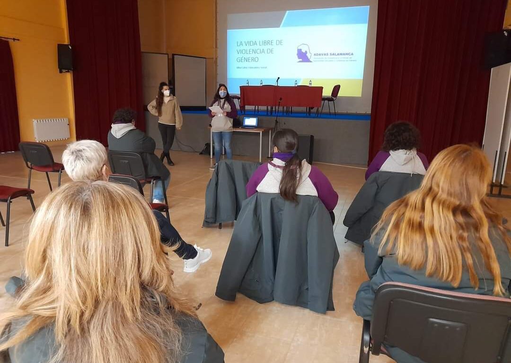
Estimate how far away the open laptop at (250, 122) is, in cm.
698.0
